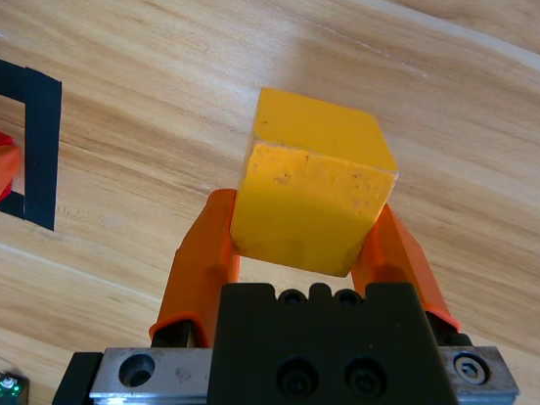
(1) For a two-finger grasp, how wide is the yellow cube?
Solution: 4.2 centimeters
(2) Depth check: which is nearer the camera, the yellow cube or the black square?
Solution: the yellow cube
